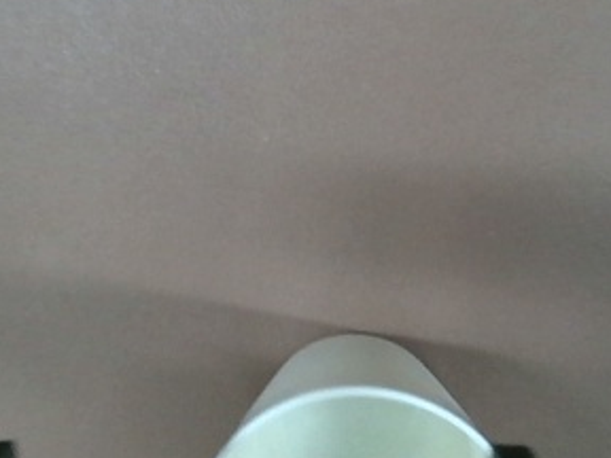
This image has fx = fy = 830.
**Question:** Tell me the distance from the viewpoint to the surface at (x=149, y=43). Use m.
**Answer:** 0.253

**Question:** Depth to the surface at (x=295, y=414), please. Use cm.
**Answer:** 26.8

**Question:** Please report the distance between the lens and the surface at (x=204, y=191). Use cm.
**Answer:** 25.9

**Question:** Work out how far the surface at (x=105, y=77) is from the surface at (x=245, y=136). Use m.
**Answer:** 0.048

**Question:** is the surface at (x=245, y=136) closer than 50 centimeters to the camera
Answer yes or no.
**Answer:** Yes

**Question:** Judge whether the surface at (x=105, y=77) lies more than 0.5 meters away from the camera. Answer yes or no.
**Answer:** No

